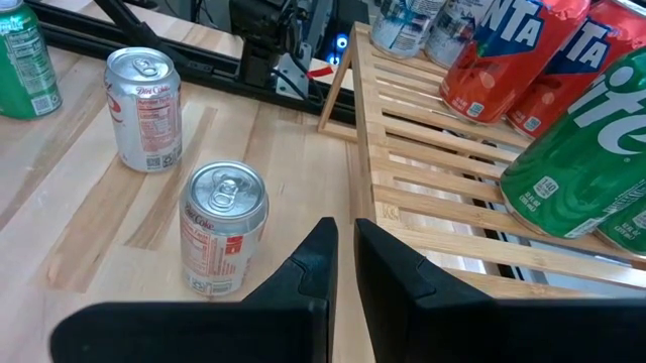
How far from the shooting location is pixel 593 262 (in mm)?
224

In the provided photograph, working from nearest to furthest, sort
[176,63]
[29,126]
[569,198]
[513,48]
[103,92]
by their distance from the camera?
[569,198]
[513,48]
[29,126]
[103,92]
[176,63]

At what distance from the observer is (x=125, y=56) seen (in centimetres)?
29.9

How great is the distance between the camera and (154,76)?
0.296 m

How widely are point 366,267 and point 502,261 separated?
0.155 meters

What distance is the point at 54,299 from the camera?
262mm

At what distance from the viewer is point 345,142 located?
507 mm

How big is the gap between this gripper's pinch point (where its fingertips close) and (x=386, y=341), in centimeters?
4.0

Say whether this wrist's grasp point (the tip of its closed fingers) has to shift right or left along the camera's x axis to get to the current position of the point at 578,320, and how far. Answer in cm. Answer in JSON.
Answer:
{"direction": "right", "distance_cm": 1.7}

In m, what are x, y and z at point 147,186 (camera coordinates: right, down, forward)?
(-0.188, 0.008, 0.356)

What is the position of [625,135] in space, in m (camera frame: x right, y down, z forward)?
(0.159, -0.022, 0.169)

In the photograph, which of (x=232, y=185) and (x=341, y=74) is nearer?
(x=232, y=185)

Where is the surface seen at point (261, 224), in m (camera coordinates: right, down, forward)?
(-0.044, 0.034, 0.244)

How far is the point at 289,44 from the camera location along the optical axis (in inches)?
18.19

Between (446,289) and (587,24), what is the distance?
30.8 cm

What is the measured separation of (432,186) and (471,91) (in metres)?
0.111

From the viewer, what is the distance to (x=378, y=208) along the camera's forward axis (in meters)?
0.201

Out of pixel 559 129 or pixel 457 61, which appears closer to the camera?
pixel 559 129

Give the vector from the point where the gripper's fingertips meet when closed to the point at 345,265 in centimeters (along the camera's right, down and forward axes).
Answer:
(1.7, 7.8, 25.3)

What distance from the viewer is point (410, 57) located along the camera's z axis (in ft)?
1.198

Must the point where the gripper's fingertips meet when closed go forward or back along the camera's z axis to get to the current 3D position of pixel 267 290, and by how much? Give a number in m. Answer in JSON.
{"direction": "back", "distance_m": 0.048}

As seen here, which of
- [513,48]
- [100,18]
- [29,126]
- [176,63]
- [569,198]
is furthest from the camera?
[100,18]

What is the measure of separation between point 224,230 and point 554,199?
0.213m

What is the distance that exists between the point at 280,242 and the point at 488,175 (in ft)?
0.705

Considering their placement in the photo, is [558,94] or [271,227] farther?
[271,227]

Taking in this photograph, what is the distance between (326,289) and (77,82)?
19.93 inches

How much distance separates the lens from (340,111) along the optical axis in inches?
20.56
